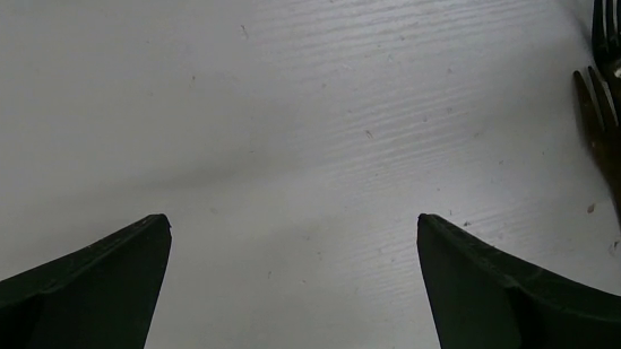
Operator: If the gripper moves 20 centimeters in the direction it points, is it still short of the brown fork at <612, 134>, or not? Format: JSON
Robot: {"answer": false}
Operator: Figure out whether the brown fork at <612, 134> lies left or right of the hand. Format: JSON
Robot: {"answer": "right"}
